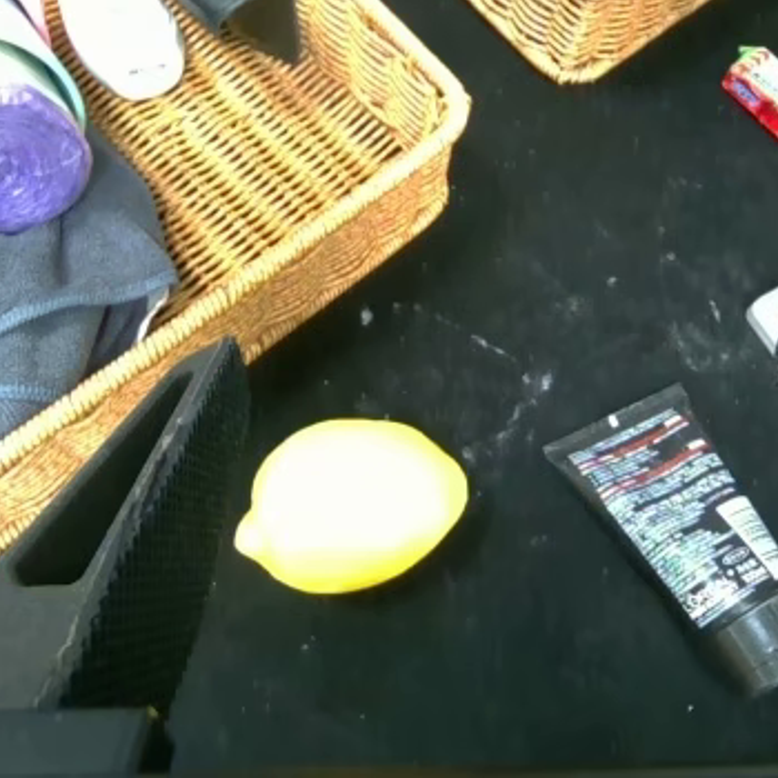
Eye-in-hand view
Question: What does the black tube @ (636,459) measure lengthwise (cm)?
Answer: 12.8 cm

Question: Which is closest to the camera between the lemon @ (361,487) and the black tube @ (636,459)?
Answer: the lemon

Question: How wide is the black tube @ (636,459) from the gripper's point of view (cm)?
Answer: 5.1 cm

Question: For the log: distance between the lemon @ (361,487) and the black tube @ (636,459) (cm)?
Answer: 13.0 cm

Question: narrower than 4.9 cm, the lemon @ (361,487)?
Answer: no

